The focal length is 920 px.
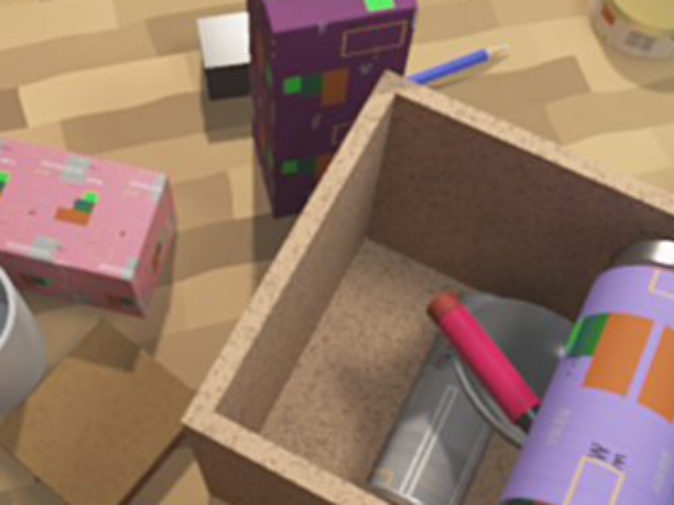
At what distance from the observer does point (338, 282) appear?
57.7 cm

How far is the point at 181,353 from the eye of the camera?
1.856ft

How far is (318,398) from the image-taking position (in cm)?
55.6

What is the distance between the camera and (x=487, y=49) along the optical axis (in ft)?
2.180

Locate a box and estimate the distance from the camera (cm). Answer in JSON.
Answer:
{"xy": [100, 425], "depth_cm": 52.3}

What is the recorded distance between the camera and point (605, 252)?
0.486m

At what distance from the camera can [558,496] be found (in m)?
0.365

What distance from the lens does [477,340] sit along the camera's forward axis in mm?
462

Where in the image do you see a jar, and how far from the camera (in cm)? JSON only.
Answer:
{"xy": [620, 417], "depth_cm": 38.0}

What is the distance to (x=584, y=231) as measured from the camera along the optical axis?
1.571 ft
